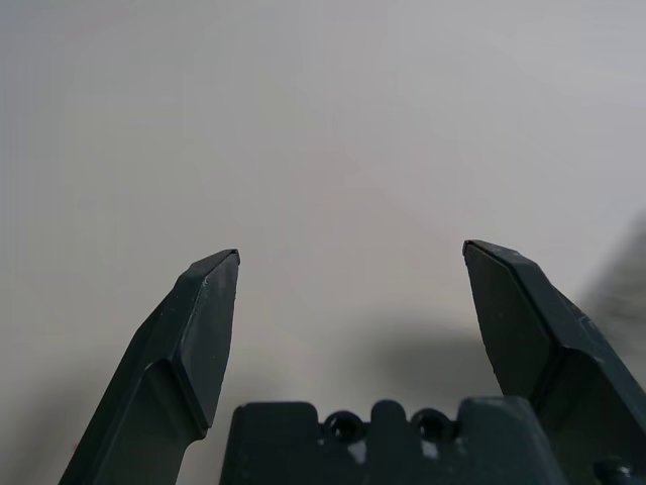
The surface at column 487, row 421 appears at a camera distance of 0.060 metres.
The surface at column 190, row 353 appears at a camera distance of 0.083 metres.
The surface at column 501, row 357 appears at a camera distance of 0.098 metres.
The surface at column 591, row 414 appears at a camera distance of 0.072 metres.
The surface at column 510, row 384 appears at a camera distance of 0.092 metres.
